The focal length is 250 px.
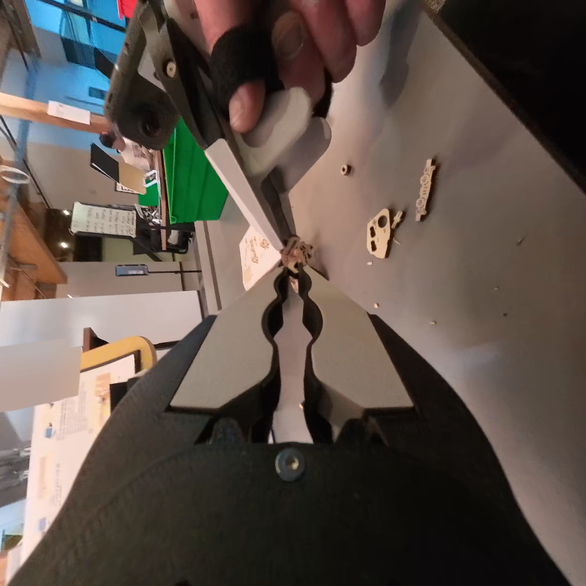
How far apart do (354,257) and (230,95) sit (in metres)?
0.129

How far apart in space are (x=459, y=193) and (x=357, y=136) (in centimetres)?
9.5

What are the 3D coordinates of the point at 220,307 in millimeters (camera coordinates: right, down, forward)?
(-182, 37, 620)

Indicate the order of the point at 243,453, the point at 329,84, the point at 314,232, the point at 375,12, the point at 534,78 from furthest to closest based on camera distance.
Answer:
the point at 314,232 > the point at 329,84 > the point at 375,12 > the point at 534,78 > the point at 243,453

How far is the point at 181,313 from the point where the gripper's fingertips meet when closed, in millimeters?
5087

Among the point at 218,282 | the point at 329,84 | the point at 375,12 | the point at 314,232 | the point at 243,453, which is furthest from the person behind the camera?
the point at 218,282

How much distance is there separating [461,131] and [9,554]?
6.604 ft

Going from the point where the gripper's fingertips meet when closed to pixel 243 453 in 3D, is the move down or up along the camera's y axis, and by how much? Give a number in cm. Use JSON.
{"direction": "down", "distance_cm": 4.9}

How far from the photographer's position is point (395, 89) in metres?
0.153

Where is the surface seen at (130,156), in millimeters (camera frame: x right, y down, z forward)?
(-1700, -1429, 2567)

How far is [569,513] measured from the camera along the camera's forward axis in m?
0.099

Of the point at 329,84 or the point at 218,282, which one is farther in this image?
the point at 218,282

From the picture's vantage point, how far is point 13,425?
333.3cm

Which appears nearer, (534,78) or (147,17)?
(534,78)

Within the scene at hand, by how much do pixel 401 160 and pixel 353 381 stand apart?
14.5 centimetres

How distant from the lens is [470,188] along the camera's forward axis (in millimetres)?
121

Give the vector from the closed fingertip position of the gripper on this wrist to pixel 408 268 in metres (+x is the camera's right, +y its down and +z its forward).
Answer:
(0.072, 0.000, 0.002)

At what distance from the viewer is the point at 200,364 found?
0.075 m

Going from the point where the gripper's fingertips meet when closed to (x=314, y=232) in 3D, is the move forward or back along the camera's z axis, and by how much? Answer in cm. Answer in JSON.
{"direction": "forward", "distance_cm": 8.9}

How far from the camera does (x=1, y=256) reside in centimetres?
382.3

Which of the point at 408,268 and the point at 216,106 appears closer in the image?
the point at 216,106

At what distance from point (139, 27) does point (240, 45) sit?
0.347 ft

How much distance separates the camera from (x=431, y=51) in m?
0.132

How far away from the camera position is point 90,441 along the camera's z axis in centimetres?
37.2

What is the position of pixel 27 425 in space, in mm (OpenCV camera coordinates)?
(-3683, 1836, 3404)

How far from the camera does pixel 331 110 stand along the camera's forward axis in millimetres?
206
